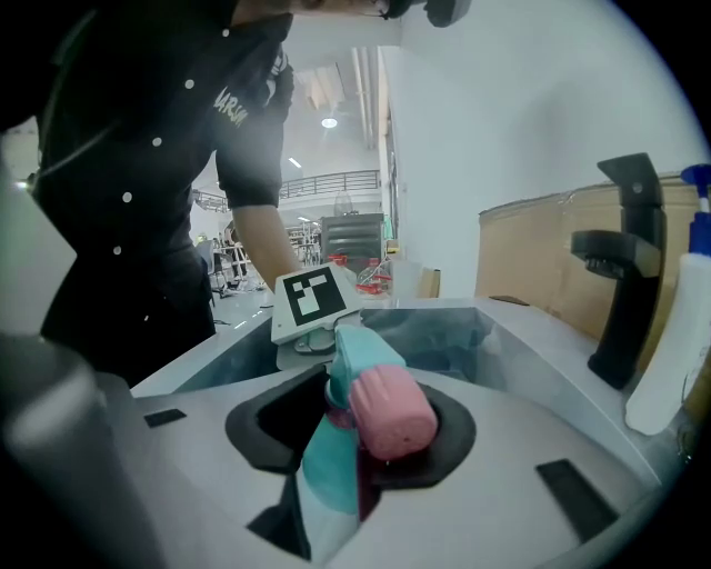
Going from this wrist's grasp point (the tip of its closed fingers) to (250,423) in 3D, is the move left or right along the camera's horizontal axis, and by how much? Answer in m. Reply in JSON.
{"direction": "left", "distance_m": 0.031}

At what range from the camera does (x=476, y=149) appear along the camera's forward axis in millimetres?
389

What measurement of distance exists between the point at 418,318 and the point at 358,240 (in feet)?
3.604

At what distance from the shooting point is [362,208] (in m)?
5.754

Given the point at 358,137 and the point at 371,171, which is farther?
the point at 371,171

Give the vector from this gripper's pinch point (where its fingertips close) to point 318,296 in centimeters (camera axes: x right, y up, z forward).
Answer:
(-2.7, 3.7, 5.7)

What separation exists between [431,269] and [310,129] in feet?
19.095

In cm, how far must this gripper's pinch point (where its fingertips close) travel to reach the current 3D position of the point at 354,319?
5.6

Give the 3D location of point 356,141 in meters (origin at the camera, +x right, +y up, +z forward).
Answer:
(0.129, 4.418, 4.470)

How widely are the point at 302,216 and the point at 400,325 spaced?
6026mm

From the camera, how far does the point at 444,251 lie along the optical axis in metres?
0.752

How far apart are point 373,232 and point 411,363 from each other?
1.118m

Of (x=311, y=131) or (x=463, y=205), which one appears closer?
(x=463, y=205)

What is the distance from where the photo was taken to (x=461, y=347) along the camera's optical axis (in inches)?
10.31

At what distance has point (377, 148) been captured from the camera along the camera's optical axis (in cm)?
462.8

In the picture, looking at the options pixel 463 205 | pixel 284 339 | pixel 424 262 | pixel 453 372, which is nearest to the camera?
pixel 284 339

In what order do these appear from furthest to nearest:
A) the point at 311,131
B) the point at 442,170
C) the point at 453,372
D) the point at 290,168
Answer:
1. the point at 290,168
2. the point at 311,131
3. the point at 442,170
4. the point at 453,372

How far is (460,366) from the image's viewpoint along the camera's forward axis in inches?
10.45

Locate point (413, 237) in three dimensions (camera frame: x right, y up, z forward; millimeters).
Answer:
(553, 383, 1427)

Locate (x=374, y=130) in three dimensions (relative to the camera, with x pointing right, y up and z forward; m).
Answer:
(0.728, 4.752, 4.272)

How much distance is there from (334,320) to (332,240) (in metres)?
1.224

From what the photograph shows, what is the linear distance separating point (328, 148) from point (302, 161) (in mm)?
954

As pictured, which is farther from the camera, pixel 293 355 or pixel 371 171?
pixel 371 171

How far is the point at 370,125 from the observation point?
13.283 feet

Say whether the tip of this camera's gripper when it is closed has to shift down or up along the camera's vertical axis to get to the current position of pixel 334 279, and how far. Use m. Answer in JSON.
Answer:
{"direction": "up", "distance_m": 0.054}

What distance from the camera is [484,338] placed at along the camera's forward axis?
21.2 centimetres

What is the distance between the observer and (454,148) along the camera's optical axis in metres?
0.520
